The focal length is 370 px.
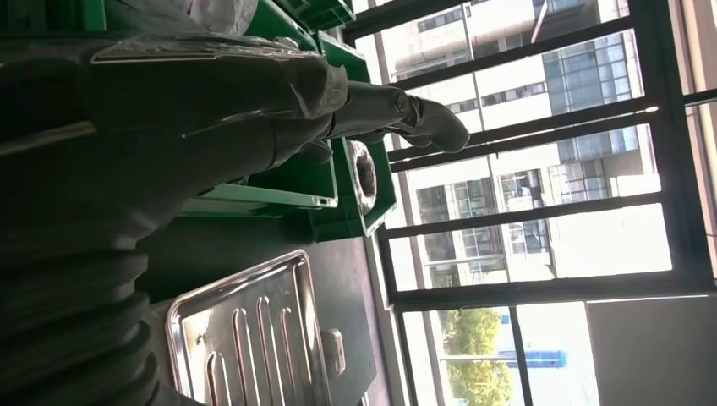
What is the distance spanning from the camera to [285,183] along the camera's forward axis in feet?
2.04

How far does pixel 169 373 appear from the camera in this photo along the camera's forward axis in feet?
0.93

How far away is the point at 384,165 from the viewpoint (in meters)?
0.91
